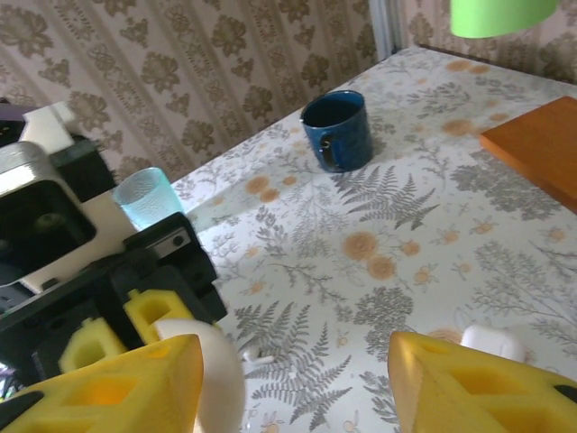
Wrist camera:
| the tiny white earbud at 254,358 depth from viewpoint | 35.4 cm |
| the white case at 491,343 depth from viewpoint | 27.6 cm |
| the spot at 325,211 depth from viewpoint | 47.0 cm |
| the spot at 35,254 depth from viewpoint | 13.0 cm |
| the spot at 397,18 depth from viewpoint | 73.0 cm |
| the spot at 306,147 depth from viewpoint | 58.7 cm |
